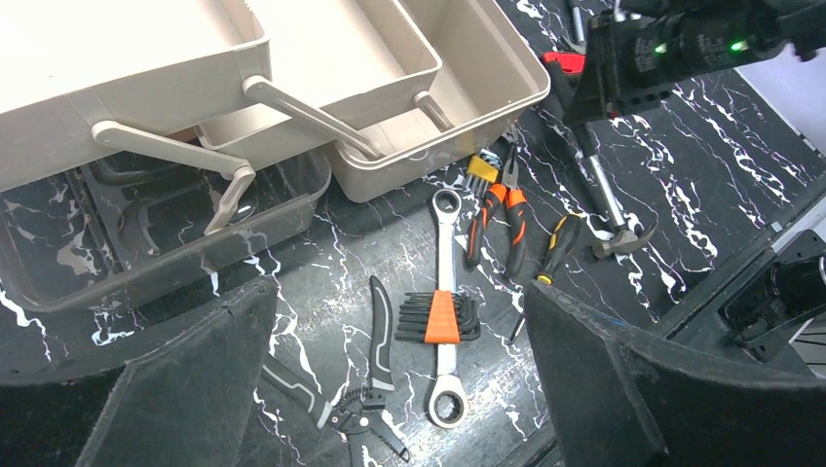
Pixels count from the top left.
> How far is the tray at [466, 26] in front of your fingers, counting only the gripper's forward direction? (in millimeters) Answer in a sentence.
The forward offset of the tray at [466, 26] from the gripper's fingertips along the tool axis is 379 mm.
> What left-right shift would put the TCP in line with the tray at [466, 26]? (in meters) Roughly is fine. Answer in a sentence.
Measured left/right from the fingertips, the tray at [466, 26] sits 0.07 m to the right.
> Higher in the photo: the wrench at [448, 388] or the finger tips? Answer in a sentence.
The finger tips are higher in the photo.
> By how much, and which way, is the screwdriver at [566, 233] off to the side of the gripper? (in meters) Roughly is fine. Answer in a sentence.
The lateral shift required before the jaws line up with the screwdriver at [566, 233] is 0.18 m to the right.
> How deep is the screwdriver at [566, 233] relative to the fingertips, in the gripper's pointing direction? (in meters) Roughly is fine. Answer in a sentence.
Looking down the gripper's axis, the fingertips are behind the screwdriver at [566, 233] by 0.21 m.
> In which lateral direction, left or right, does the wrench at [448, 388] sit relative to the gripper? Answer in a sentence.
Horizontally, the wrench at [448, 388] is offset from the gripper to the right.
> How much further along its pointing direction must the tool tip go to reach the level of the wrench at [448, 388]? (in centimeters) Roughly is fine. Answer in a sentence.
Only counting the approach direction, the wrench at [448, 388] is forward of the fingertip plane by 5 cm.
